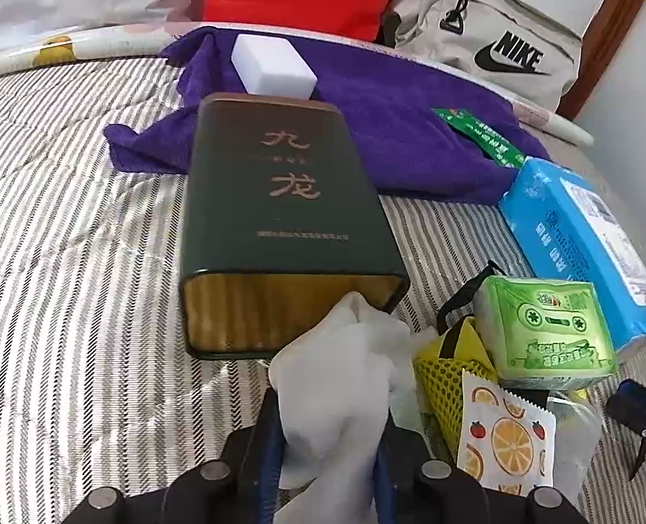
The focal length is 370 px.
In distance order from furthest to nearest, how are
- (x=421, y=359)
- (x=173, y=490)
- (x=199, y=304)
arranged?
(x=421, y=359), (x=199, y=304), (x=173, y=490)

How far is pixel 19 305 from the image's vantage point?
0.14m

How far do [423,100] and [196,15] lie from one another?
297mm

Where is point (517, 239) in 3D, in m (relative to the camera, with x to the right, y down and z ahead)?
(0.153, -0.021, 0.267)

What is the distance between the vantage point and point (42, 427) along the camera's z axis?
0.364 ft

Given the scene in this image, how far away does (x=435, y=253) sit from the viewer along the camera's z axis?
0.767 feet

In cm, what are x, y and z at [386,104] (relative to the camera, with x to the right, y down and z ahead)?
(6.2, -15.6, 34.1)

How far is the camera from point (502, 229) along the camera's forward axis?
0.28 metres

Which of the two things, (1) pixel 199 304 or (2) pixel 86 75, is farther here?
(2) pixel 86 75

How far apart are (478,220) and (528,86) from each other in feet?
1.17

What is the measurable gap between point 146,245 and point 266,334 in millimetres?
90

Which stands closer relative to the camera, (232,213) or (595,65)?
(232,213)

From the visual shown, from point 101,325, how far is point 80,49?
0.33m

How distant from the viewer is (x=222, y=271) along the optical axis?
109mm

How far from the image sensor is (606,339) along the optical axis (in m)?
0.15

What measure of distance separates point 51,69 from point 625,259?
555 millimetres

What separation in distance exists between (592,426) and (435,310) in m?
0.12

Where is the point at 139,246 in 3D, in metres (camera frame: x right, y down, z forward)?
(-0.097, -0.010, 0.181)

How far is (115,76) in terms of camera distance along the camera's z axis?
0.958ft

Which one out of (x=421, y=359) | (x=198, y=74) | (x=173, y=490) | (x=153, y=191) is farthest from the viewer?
(x=198, y=74)

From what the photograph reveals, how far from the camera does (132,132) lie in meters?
0.20

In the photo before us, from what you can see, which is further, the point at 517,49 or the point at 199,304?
the point at 517,49

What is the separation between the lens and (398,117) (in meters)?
0.33
